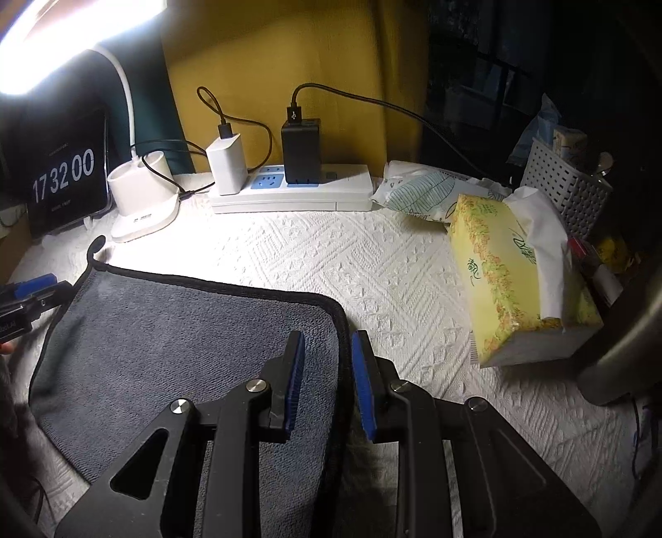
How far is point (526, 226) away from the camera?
131 millimetres

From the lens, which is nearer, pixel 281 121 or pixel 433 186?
pixel 433 186

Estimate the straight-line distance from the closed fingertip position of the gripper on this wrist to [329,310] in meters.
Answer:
0.05

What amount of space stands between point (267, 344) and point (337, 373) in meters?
0.05

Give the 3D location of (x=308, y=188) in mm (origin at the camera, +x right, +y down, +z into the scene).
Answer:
(-22, -90, 268)

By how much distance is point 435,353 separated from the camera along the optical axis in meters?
0.17

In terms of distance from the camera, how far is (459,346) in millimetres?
168

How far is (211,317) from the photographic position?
0.18 m

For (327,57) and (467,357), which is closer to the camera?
(467,357)

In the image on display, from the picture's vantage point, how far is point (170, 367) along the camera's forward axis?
0.15 meters

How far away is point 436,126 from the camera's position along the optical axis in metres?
0.27

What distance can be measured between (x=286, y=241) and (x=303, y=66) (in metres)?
0.19

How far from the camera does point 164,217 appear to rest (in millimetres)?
266

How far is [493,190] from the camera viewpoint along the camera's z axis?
8.12 inches

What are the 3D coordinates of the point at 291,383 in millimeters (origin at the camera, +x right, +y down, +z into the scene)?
(-13, 38, 81)

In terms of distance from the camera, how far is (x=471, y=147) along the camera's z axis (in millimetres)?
282

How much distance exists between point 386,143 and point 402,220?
0.335 ft

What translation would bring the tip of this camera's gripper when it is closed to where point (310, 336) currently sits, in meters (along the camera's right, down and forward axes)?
(-0.013, 0.007, 0.039)

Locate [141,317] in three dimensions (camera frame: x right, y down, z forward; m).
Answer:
(-0.161, 0.040, 0.175)

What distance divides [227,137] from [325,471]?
1.010 feet

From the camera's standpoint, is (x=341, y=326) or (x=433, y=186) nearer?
(x=341, y=326)

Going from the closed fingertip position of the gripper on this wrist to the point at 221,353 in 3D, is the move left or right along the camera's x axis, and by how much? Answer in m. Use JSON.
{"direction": "left", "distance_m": 0.075}

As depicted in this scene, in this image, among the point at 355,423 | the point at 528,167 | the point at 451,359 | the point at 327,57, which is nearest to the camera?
the point at 355,423

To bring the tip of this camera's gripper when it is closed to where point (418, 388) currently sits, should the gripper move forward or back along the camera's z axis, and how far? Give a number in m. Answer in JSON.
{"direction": "back", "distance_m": 0.054}

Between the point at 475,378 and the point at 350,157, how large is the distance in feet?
0.93

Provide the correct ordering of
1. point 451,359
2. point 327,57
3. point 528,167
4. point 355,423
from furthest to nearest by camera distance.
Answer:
point 528,167
point 327,57
point 451,359
point 355,423

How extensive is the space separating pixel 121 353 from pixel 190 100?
0.31 m
